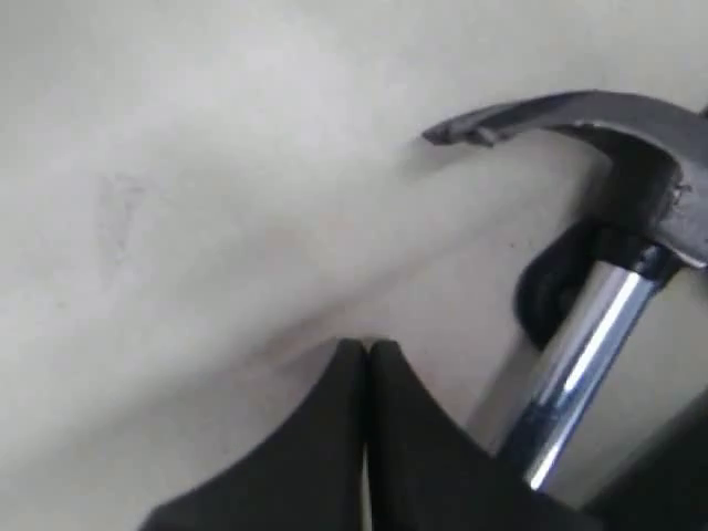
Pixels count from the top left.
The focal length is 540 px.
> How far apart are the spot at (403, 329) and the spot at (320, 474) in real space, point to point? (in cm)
About 6.9 cm apart.
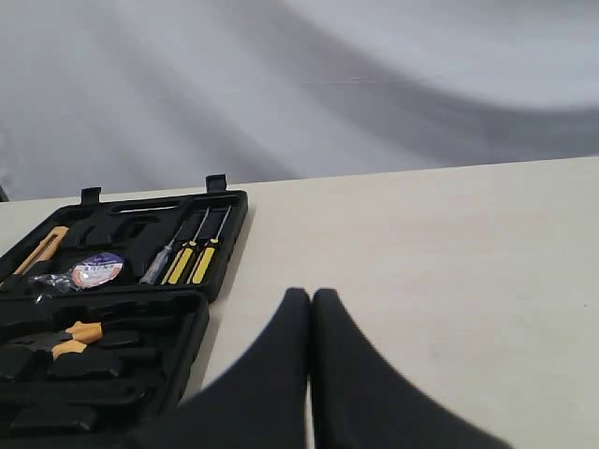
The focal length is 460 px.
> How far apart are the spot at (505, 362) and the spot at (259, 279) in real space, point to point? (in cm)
About 23.4 cm apart.
